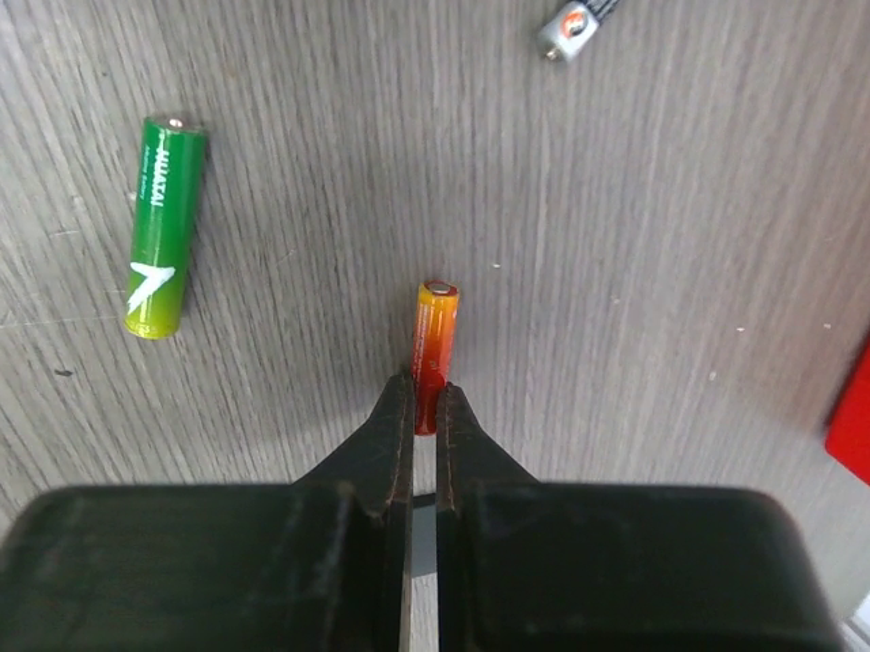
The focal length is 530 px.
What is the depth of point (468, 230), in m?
0.135
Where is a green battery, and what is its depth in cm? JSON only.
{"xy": [173, 143], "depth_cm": 9.2}
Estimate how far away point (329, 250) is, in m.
0.123
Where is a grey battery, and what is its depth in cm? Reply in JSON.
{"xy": [563, 37], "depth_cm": 11.1}
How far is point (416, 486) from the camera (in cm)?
9.4
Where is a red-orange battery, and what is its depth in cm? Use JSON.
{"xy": [437, 298], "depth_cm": 12.6}
